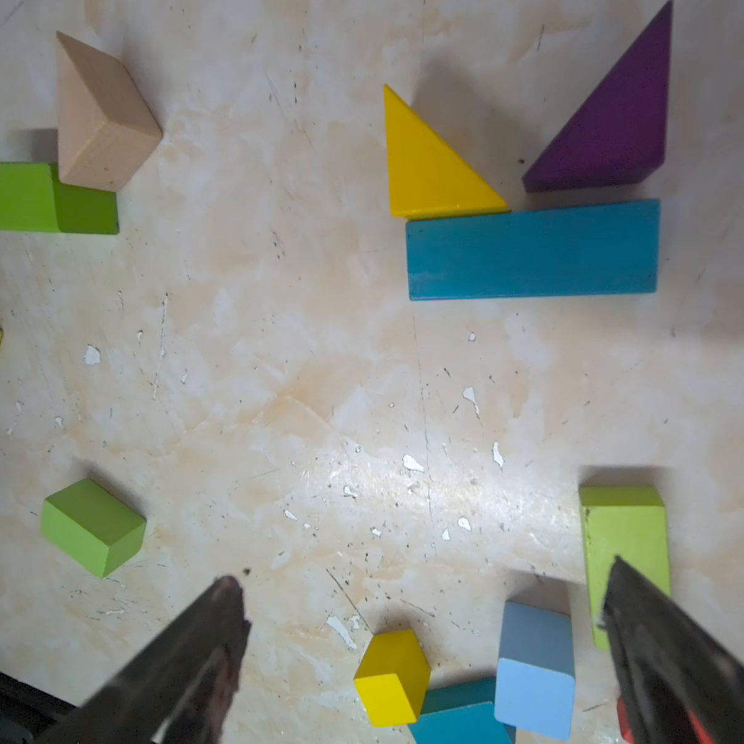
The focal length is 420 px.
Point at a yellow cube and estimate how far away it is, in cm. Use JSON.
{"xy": [392, 676], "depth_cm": 19.3}
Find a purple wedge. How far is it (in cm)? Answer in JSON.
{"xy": [612, 128], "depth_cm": 12.8}
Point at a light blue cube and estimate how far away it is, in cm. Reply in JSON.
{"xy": [534, 669], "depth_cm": 16.7}
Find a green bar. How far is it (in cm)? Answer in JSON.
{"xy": [624, 535], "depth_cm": 16.2}
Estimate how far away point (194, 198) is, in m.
0.21
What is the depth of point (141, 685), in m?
0.07
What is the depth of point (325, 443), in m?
0.21
